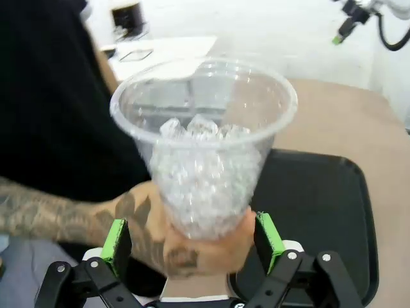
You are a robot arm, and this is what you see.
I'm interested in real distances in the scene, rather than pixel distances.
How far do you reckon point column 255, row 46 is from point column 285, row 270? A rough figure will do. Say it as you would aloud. sixty-one inches
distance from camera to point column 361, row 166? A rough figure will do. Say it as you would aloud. seventeen inches
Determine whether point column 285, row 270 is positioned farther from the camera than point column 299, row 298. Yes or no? no
